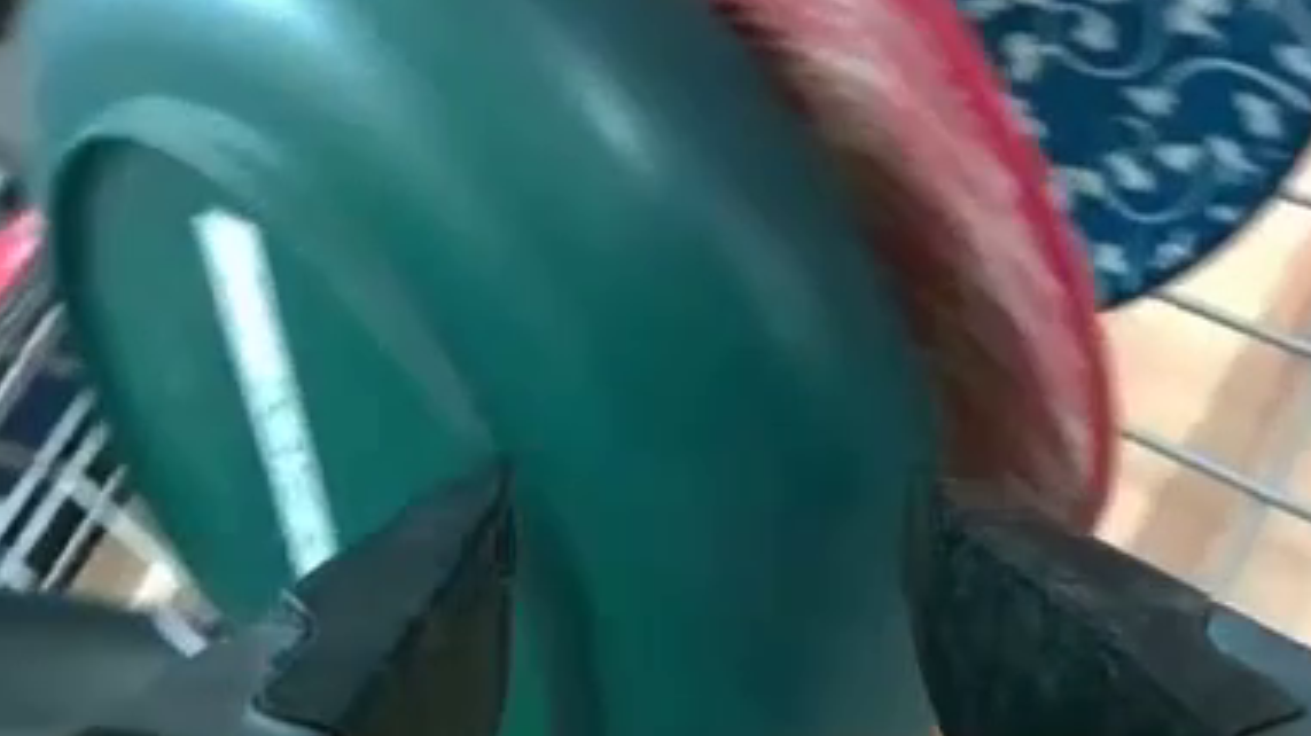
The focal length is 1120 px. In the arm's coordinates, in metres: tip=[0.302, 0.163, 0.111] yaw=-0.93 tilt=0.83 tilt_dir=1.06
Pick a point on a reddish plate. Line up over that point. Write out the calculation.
Reddish plate: at (910, 166)
Going straight down, the gripper lands at: (712, 504)
Error right in the picture ≈ 0.024 m
Error up in the picture ≈ 0.027 m
Picture right, in the arm's axes = (cos(yaw), sin(yaw)) = (cos(-0.93), sin(-0.93)) = (0.598, -0.802)
Picture up, in the arm's axes = (-sin(yaw), cos(yaw)) = (0.802, 0.598)
Move = error right * picture right + error up * picture up = 0.024 * (0.598, -0.802) + 0.027 * (0.802, 0.598) = (0.036, -0.003) m
New position = tip + move = (0.302, 0.163) + (0.036, -0.003) = (0.338, 0.160) m
Length of the move = sqrt(0.036^2 + (-0.003)^2) = 0.036 m
Already lined up (within 0.02 m)? 0.036 >= 0.02, so no
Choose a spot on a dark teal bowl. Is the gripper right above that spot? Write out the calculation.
Dark teal bowl: at (535, 266)
Going straight down, the gripper lands at: (712, 504)
Error right in the picture ≈ -0.008 m
Error up in the picture ≈ 0.018 m
Picture right, in the arm's axes = (cos(yaw), sin(yaw)) = (cos(-0.93), sin(-0.93)) = (0.598, -0.802)
Picture up, in the arm's axes = (-sin(yaw), cos(yaw)) = (0.802, 0.598)
Move = error right * picture right + error up * picture up = -0.008 * (0.598, -0.802) + 0.018 * (0.802, 0.598) = (0.010, 0.017) m
New position = tip + move = (0.302, 0.163) + (0.010, 0.017) = (0.312, 0.180) m
Length of the move = sqrt(0.010^2 + 0.017^2) = 0.01972 m
Lined up (within 0.02 m)? 0.01972 < 0.02, so yes
